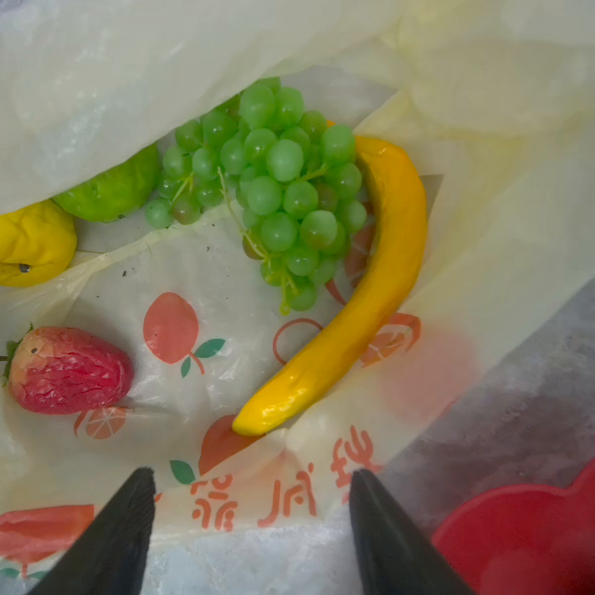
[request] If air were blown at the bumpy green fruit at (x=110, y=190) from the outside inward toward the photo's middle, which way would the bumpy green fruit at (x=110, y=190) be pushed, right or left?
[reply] right
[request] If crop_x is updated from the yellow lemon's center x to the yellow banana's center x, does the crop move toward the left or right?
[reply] right
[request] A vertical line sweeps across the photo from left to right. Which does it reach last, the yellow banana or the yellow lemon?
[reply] the yellow banana
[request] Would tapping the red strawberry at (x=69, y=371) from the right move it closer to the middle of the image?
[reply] no
